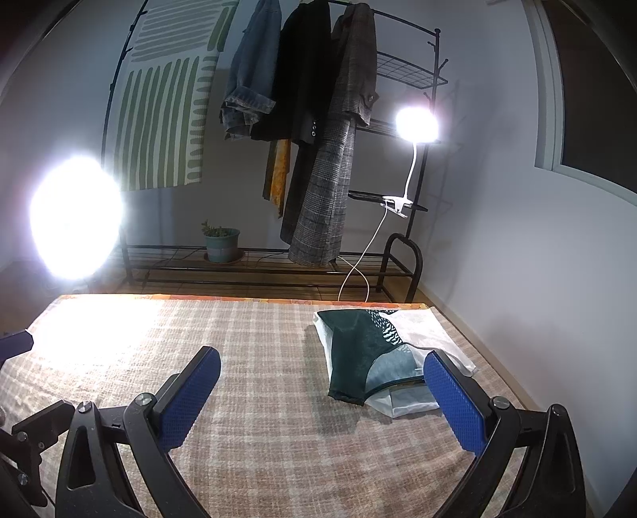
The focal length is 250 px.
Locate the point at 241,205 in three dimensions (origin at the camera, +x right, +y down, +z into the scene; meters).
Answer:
(-0.479, -0.415, 1.393)

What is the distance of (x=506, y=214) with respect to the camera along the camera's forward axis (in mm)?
861

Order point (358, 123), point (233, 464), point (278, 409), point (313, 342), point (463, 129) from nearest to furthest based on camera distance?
point (233, 464), point (278, 409), point (313, 342), point (358, 123), point (463, 129)

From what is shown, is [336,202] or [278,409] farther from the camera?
[336,202]

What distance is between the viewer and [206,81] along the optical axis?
24.56 inches

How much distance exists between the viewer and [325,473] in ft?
0.803

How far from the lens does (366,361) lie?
1.278ft

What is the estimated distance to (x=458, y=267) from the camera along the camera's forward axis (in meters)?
1.231

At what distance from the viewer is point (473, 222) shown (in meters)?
1.086

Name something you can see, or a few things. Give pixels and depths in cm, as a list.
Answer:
- dark green garment (358, 347): 41.3 cm
- potted plant (221, 243): 93.4 cm
- clip lamp (416, 124): 64.6 cm

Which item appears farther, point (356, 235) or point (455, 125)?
point (356, 235)

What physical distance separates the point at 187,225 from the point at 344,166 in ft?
3.718

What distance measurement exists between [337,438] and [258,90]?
2.780ft

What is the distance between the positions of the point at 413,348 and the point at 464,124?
1.325 meters

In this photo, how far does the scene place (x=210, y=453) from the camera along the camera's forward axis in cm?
24.0

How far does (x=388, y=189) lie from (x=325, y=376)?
54.24 inches

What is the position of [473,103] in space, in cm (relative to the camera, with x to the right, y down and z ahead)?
(84.0, -93.8, 90.5)

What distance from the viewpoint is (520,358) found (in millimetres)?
762
